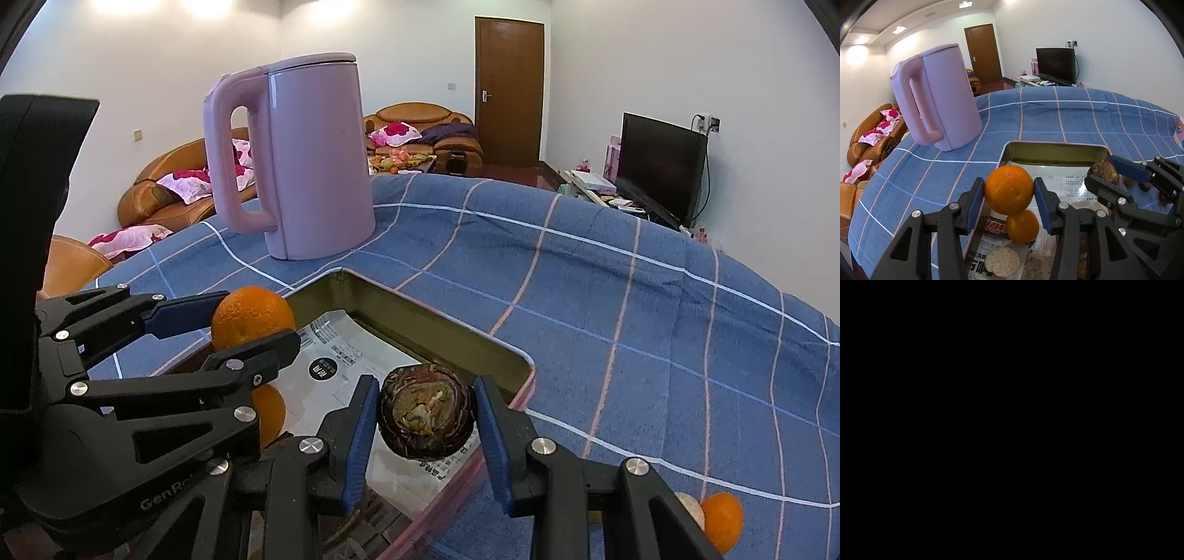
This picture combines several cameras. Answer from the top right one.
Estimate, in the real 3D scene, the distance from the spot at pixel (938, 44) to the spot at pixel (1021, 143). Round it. approximately 4.31 m
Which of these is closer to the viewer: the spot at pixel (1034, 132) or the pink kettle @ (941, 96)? the pink kettle @ (941, 96)
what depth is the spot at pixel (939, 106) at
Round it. approximately 0.21 m
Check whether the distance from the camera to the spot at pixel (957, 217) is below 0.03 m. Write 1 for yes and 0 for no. 0
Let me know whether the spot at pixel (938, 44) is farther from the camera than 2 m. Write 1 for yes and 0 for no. 1
